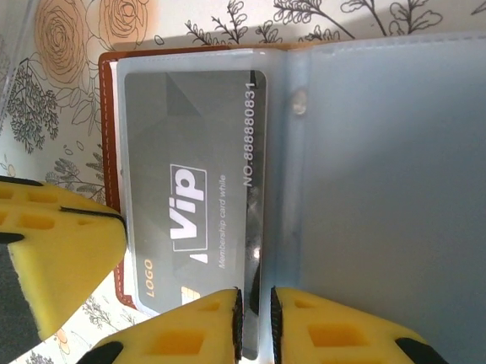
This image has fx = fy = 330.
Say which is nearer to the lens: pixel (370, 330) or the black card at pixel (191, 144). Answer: Pixel (370, 330) is nearer the lens.
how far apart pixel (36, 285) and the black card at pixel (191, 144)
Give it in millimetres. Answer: 60 millimetres or so.
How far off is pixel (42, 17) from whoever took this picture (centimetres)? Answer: Roughly 14.4 centimetres from the viewpoint.
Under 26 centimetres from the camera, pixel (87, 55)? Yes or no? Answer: yes
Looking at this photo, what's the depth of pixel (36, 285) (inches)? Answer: Its depth is about 3.8 inches.
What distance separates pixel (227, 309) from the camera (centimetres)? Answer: 7.7 centimetres from the camera.
